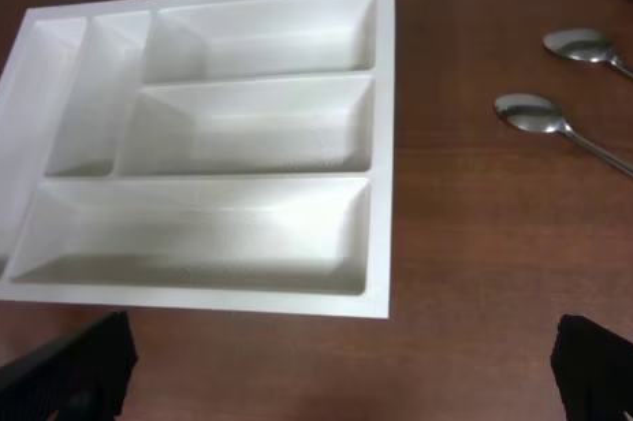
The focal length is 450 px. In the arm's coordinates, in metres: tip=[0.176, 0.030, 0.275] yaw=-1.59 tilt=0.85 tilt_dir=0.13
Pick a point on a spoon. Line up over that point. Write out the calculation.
Spoon: pixel (529, 112)
Where the gripper would land: (398, 357)
Error right in the image ≈ 0.131 m
Error up in the image ≈ 0.210 m
Image right, in the arm's axes = (cos(yaw), sin(yaw)) = (cos(-1.59), sin(-1.59)) = (-0.019, -1.000)
Image up, in the arm's axes = (-sin(yaw), cos(yaw)) = (1.000, -0.019)
Move = error right · image right + error up · image up = 0.131 · (-0.019, -1.000) + 0.210 · (1.000, -0.019) = (0.208, -0.135) m
Goal = tip + move = (0.176, 0.030) + (0.208, -0.135) = (0.384, -0.105) m
Length of the move = √(0.208² + (-0.135)²) = 0.248 m
Lined up to begin with (within 0.02 m)? 0.248 ≥ 0.02, so no
